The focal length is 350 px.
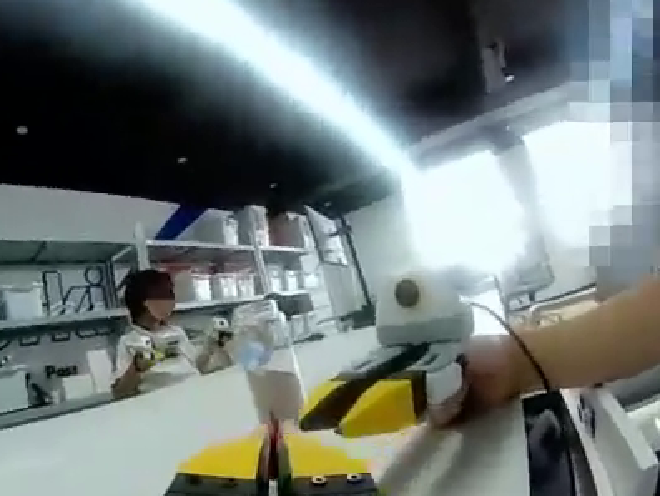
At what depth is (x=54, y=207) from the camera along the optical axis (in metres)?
2.329

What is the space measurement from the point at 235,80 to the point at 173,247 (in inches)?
60.64

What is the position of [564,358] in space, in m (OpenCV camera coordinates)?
(0.212, 0.090, 0.249)

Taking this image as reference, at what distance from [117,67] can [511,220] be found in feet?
15.377

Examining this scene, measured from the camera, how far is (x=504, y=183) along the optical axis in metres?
4.427

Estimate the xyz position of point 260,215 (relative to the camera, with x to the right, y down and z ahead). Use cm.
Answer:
(-82.7, -39.2, 413.2)

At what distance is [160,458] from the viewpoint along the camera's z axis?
0.343 meters

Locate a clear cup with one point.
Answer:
(270,358)

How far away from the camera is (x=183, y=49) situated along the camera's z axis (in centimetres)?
201.0

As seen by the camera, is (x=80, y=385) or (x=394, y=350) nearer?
(x=394, y=350)

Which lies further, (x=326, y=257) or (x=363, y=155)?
(x=363, y=155)

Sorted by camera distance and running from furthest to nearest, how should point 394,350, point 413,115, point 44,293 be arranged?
1. point 413,115
2. point 44,293
3. point 394,350

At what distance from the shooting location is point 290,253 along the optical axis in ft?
14.472

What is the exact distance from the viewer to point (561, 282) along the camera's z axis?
13.066 feet

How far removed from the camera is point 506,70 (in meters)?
3.067

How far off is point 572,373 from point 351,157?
14.592 ft

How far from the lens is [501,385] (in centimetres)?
27.6

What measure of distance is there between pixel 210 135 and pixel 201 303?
1586mm
